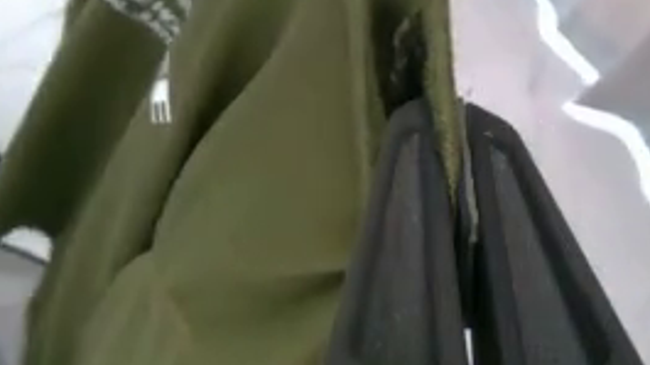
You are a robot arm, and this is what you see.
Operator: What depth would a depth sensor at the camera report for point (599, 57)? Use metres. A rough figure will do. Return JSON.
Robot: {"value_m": 1.6}
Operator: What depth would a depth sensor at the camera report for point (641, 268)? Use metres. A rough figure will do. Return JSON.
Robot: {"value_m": 1.4}
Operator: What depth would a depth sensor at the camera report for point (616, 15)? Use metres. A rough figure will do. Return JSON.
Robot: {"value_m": 1.6}
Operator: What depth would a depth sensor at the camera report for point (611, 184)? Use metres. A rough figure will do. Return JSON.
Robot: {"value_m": 1.5}
